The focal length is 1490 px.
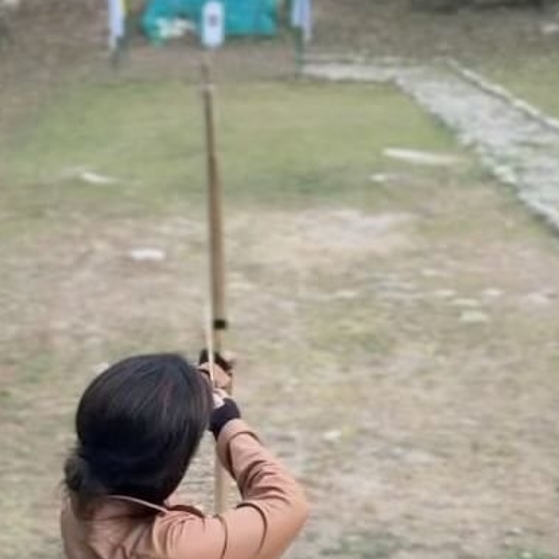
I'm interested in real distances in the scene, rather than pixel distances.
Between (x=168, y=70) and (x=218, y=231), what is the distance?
13856 mm

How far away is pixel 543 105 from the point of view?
1354cm

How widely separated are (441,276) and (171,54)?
10976mm

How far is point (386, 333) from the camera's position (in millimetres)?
6673

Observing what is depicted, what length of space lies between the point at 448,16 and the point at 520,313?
1411 centimetres

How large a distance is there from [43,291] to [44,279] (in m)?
0.26

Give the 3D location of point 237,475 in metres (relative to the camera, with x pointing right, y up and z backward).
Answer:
(-0.06, -0.29, -2.23)

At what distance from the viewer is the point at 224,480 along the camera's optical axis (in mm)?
2498

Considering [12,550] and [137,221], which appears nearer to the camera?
[12,550]

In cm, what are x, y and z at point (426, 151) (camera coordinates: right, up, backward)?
(112, 98, -1134)

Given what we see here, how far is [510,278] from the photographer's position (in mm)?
7604

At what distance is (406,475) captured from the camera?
5021 millimetres

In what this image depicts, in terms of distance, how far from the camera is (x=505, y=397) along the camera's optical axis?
5793 millimetres

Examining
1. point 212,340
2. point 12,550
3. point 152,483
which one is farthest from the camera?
point 12,550

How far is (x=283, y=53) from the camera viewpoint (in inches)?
728

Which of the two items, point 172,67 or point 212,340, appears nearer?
point 212,340

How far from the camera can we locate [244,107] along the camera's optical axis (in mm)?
14270

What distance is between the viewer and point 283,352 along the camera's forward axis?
21.1ft

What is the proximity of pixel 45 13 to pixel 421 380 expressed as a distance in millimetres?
14493

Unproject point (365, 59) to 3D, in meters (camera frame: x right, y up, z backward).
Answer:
(1.04, 2.67, -18.01)

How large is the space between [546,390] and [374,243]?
2672mm

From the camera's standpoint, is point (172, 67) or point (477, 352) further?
point (172, 67)

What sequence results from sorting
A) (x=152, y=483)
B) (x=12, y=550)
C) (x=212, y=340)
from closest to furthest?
1. (x=152, y=483)
2. (x=212, y=340)
3. (x=12, y=550)
